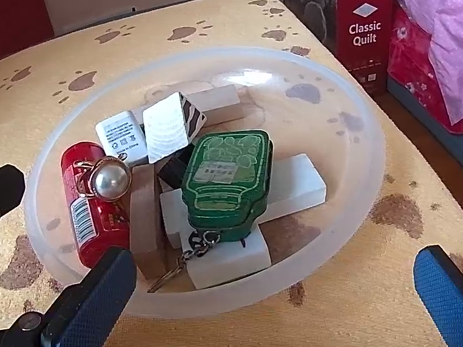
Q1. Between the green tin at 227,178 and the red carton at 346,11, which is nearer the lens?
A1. The green tin.

